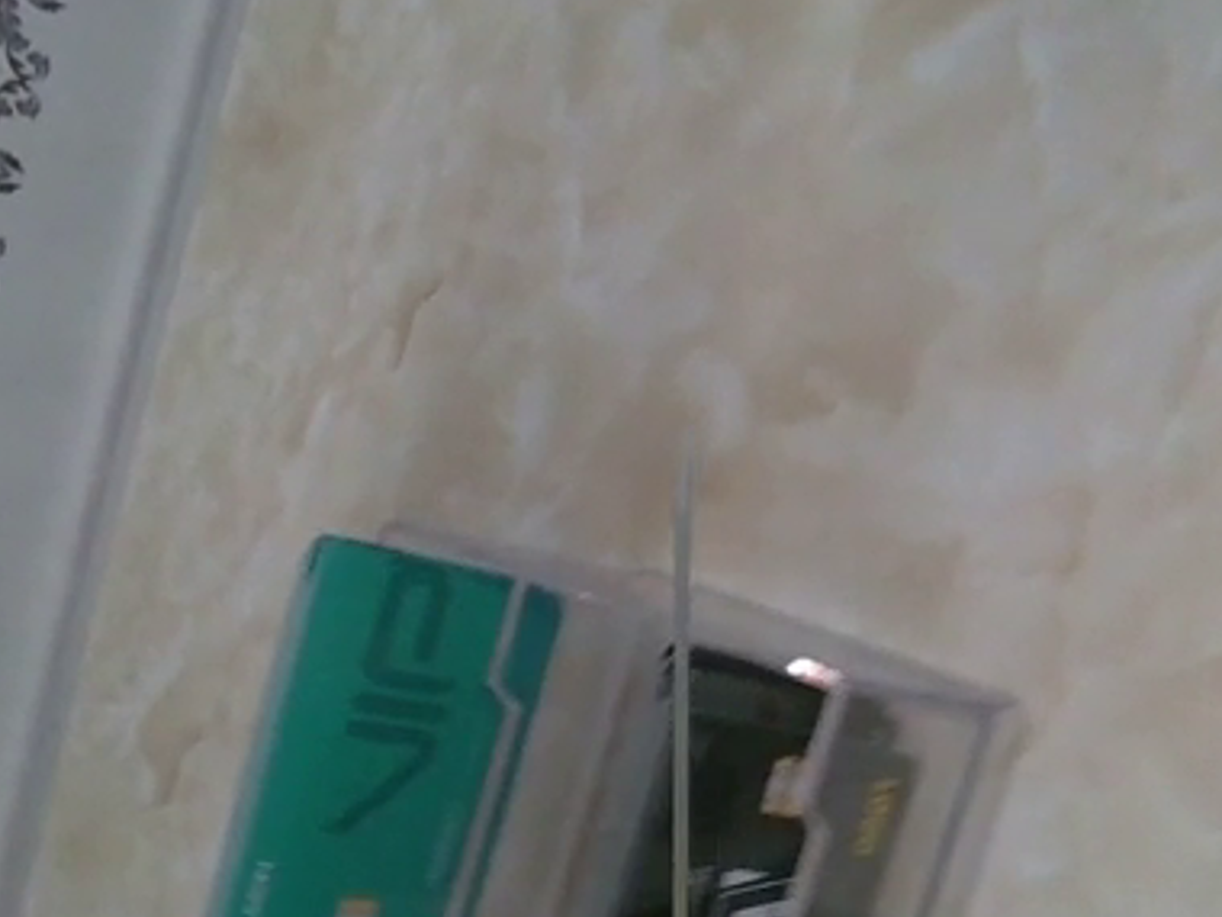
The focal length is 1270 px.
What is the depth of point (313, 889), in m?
0.256
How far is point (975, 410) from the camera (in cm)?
25.6
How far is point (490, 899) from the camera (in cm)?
31.3
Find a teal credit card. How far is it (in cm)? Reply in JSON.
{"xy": [406, 690], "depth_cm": 25.6}
